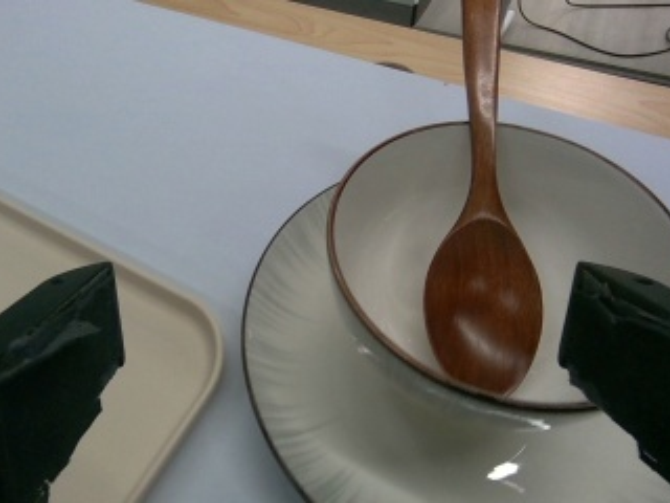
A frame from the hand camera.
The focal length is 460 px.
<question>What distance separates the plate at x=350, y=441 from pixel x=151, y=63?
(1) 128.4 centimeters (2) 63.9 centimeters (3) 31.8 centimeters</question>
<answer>3</answer>
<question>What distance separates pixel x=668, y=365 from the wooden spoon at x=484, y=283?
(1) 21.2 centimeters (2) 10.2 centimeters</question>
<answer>2</answer>
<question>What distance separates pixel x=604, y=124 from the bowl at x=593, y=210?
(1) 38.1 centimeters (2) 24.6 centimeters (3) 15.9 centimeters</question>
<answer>3</answer>
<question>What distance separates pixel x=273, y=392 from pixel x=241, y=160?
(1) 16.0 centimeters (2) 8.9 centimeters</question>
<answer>1</answer>
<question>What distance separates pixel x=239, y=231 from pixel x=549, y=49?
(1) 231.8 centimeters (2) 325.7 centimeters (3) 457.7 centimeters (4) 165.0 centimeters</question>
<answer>4</answer>
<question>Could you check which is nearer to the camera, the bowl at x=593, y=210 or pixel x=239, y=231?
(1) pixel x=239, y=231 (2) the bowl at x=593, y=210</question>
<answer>2</answer>
